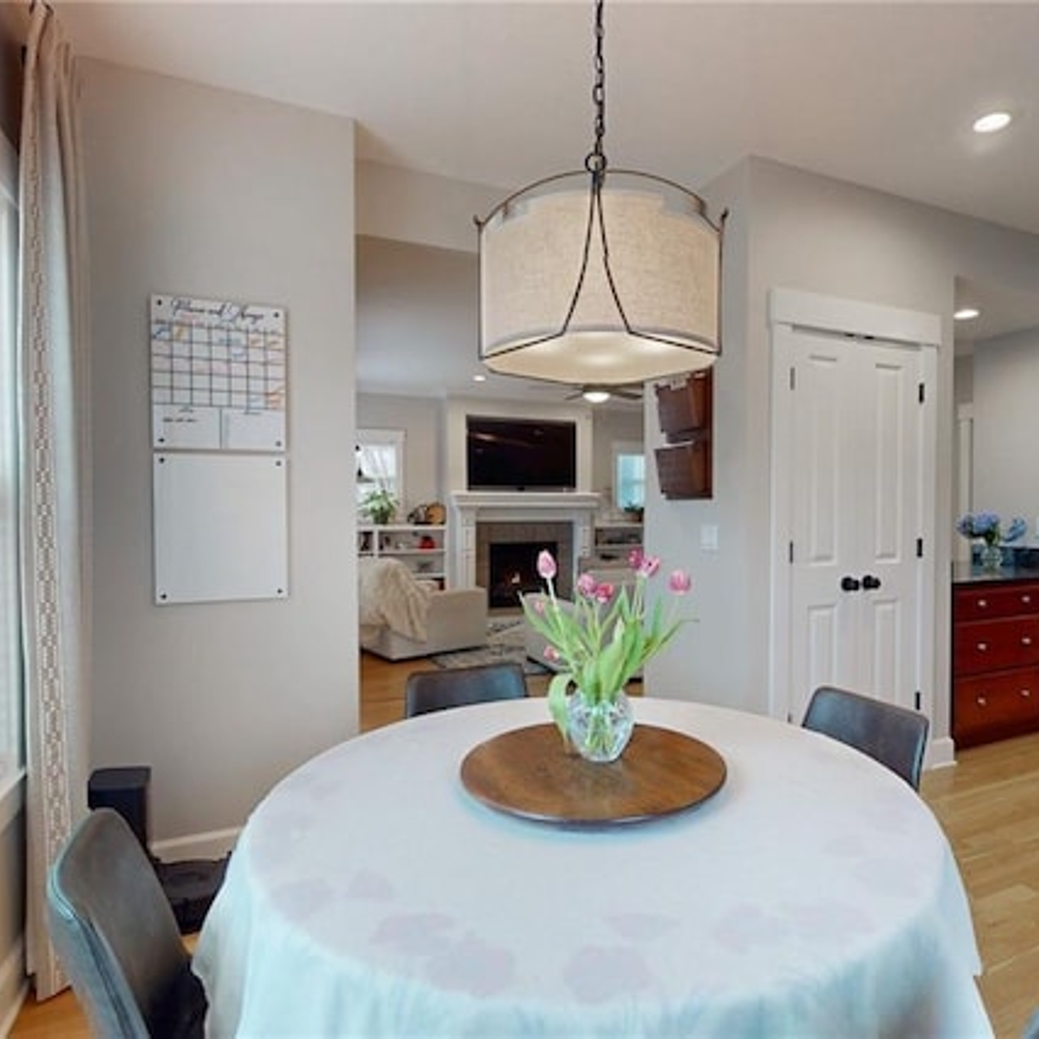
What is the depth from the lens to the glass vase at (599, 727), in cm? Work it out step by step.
Edges: (603, 699), (603, 763)
Actual size parallel to the image plane: about 12.4 cm
Apparent size = 763 - 699 = 64 px
Focal length: about 730 px
Depth = focal length * actual size / apparent size = 730 * 12.4 / 64 = 141.4 cm
